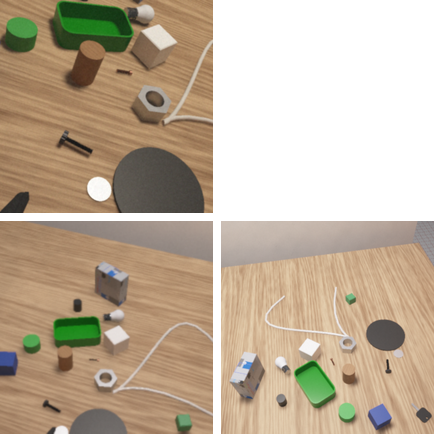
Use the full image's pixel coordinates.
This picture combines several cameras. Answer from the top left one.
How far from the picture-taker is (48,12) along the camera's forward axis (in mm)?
439

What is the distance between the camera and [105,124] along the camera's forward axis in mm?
357

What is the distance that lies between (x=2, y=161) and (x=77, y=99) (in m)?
0.11

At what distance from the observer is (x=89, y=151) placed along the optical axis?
1.050ft

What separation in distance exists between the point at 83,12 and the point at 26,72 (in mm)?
132

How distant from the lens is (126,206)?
0.993 ft

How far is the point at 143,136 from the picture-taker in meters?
0.36

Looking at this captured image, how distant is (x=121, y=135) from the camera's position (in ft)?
1.16

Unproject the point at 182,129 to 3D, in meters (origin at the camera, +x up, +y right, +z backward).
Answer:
(-0.028, 0.094, -0.390)

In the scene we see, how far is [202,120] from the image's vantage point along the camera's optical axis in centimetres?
40.4

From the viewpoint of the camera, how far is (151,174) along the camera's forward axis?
33.2cm

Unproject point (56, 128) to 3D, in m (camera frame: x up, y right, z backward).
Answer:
(-0.022, -0.052, -0.334)

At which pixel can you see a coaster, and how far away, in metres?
[155, 184], 0.327 metres

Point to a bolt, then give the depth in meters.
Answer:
[125,71], 0.412 meters

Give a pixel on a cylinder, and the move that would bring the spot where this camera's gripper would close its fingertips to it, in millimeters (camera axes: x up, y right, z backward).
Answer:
[87, 63], offset (88, -34, -209)

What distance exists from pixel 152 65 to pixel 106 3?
135 millimetres

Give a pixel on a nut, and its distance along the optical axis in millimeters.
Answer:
(154, 98), 393 millimeters

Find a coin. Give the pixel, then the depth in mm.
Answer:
(99, 189), 306 mm
